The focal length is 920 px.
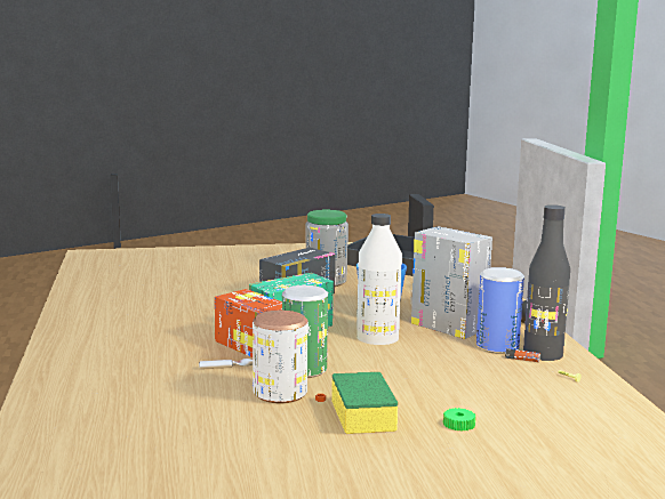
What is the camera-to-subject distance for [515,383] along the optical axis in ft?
4.315

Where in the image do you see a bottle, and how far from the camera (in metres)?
(549, 290), 1.374 metres

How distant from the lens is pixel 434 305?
151.5 cm

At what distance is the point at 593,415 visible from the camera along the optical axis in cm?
121.6

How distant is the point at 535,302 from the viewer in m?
1.388

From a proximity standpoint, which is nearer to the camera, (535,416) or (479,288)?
(535,416)

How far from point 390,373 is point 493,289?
0.209 metres

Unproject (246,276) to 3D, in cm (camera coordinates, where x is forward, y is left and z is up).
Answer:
(181.1, 17.1, -5.4)

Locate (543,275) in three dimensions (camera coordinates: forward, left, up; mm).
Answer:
(1372, -311, -39)

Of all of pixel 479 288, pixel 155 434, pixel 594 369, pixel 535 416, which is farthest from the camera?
pixel 479 288

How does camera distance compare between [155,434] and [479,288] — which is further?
[479,288]

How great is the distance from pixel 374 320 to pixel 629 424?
0.418 m

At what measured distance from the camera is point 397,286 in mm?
1443

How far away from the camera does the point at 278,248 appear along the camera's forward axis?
2.033m

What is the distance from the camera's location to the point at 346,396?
115.7cm

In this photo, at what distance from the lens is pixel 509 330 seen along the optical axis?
141.3 cm

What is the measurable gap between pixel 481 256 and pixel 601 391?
29.5 cm

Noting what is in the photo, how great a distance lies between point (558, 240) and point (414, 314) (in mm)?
291

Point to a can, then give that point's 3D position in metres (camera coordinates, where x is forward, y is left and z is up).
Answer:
(499, 310), at (1.404, -0.253, -0.092)
